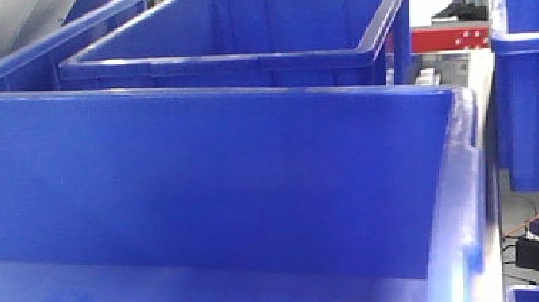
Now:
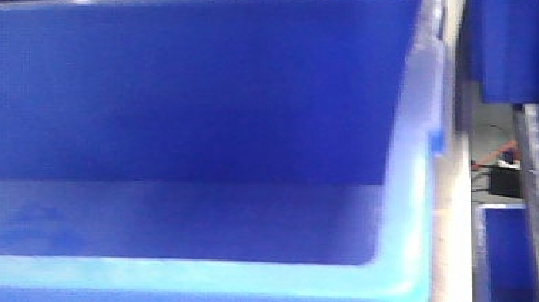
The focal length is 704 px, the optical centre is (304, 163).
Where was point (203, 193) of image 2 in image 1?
[231, 281]
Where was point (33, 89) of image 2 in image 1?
[69, 175]
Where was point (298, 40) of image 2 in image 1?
[331, 135]
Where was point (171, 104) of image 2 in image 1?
[203, 193]
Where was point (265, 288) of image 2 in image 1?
out of view
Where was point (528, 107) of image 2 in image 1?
out of view
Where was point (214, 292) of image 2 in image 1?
out of view
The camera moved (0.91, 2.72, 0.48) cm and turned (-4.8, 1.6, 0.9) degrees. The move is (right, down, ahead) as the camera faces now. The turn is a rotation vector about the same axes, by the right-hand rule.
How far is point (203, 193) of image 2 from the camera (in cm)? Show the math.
Match in image 1: (231, 281)
Lens distortion: small
Without the rotation = (231, 281) rotated by (4.8, -1.6, -0.9) degrees = (213, 223)
Shift in y = 223 - 193 = 30 px
Pixels from centre = 223 - 163 = 60 px
Depth = (focal length × move down - pixels from centre × move ahead) / shift = (704 × 2.72 - 60 × 0.48) / 30 = (1914.88 - 28.8) / 30 = 1886.08 / 30 = 62.9 cm
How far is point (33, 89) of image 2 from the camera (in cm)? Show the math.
Match in image 1: (69, 175)
Lens distortion: small
Without the rotation = (69, 175) rotated by (4.8, -1.6, -0.9) degrees = (46, 120)
Shift in y = 120 - 89 = 31 px
Pixels from centre = 120 - 163 = -43 px
Depth = (focal length × move down - pixels from centre × move ahead) / shift = (704 × 2.72 - (-43) × 0.48) / 31 = (1914.88 - (-20.64)) / 31 = 1935.52 / 31 = 62.4 cm
